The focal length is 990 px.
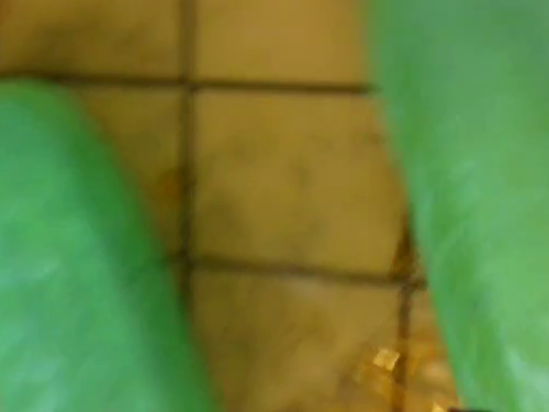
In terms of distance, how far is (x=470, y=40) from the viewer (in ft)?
0.555

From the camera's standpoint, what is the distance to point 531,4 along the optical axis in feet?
0.548

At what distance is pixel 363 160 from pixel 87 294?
0.066 metres

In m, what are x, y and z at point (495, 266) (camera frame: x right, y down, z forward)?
(0.036, 0.010, 0.170)

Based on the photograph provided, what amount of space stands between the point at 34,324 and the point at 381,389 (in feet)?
0.262

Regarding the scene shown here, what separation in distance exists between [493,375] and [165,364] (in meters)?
0.059

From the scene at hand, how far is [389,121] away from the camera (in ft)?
0.600

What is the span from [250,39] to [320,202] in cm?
3.8

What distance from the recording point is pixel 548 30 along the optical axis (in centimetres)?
16.7

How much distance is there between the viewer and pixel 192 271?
223 millimetres

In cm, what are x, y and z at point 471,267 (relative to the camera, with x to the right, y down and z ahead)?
(3.3, 1.0, 17.3)

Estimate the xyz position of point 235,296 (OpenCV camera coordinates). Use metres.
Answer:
(-0.009, 0.020, 0.223)

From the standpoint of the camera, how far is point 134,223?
19.5 centimetres

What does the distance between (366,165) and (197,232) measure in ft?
0.130

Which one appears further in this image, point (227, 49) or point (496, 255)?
point (227, 49)

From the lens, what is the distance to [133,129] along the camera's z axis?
0.218m

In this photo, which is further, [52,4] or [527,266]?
[52,4]

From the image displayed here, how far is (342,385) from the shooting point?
8.73 inches

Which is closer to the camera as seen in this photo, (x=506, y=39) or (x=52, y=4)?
(x=506, y=39)

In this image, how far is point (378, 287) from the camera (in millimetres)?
216
